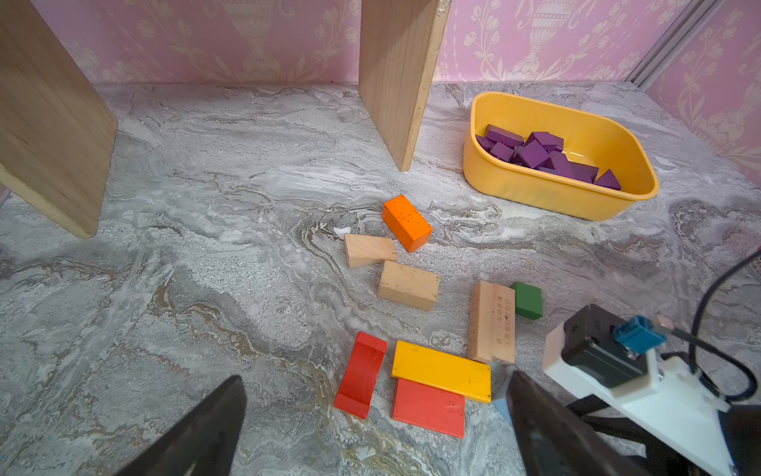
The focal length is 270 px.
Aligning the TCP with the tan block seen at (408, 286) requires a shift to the right.
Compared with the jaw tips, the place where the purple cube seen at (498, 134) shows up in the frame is higher.
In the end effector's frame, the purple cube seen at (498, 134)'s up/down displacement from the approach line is 2.7 cm up.
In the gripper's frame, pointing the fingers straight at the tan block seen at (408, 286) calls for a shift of 3.1 cm to the right and 7.8 cm down.
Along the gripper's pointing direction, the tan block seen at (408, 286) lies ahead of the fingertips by 15.6 cm.
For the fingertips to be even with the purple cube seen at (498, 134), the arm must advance 39.0 cm.
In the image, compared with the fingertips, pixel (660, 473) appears lower.
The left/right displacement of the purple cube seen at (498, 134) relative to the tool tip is 19.5 cm to the right.
